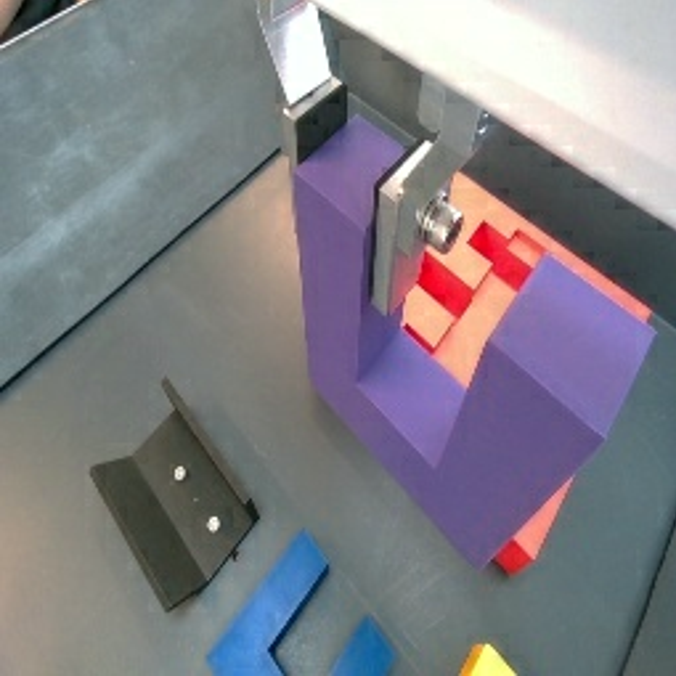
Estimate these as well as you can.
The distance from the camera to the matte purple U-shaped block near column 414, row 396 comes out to one hundred sixty-eight millimetres.
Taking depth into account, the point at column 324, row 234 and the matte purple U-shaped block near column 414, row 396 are sixty-six millimetres apart.
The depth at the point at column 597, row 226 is four hundred sixty-seven millimetres.
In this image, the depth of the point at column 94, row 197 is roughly four hundred fifty-seven millimetres.
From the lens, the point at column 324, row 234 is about one hundred thirty-one millimetres away.
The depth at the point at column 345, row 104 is one hundred thirty-three millimetres.
